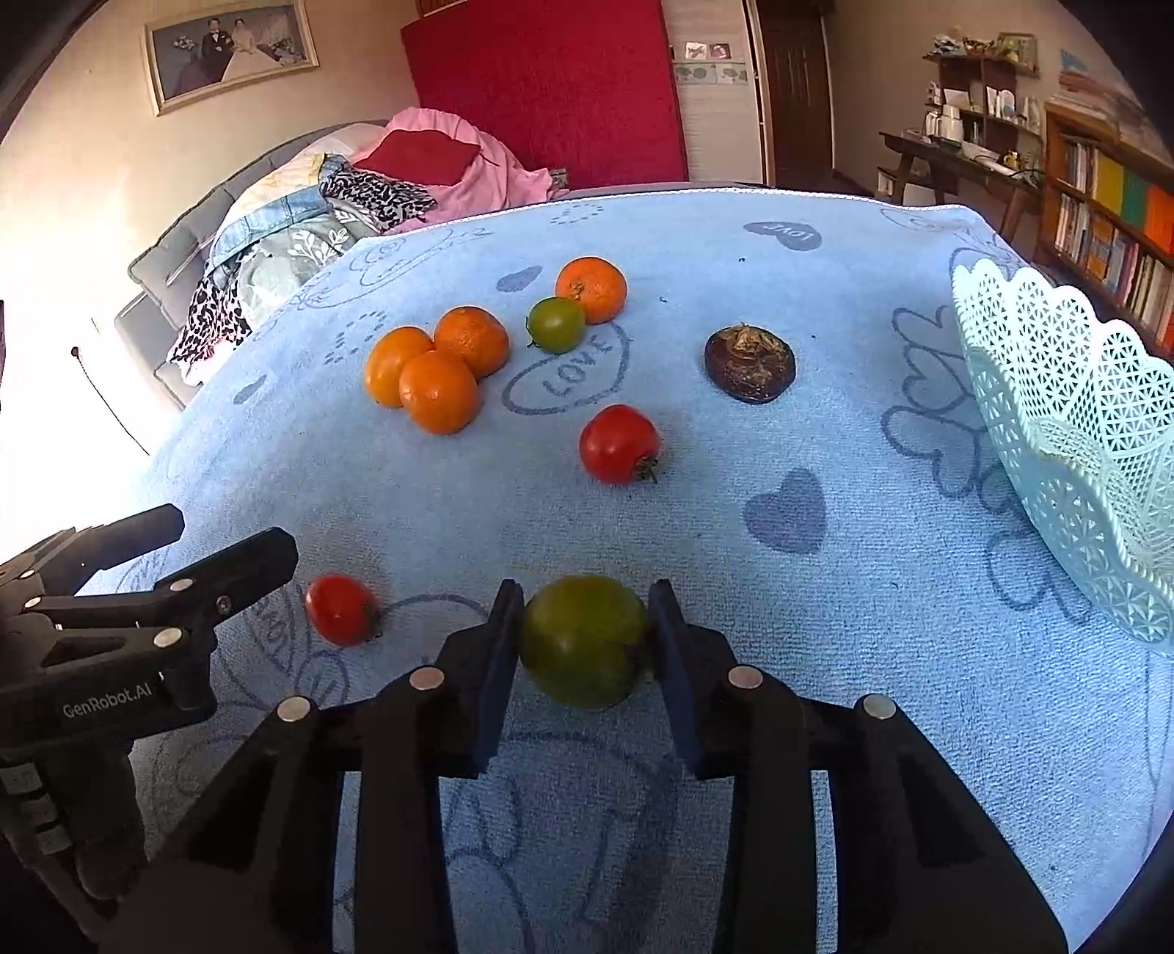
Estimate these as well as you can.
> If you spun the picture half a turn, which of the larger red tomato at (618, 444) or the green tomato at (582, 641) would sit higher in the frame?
The green tomato
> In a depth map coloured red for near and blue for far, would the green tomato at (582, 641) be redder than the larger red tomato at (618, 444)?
Yes
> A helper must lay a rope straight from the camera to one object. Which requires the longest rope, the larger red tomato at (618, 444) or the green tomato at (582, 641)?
The larger red tomato
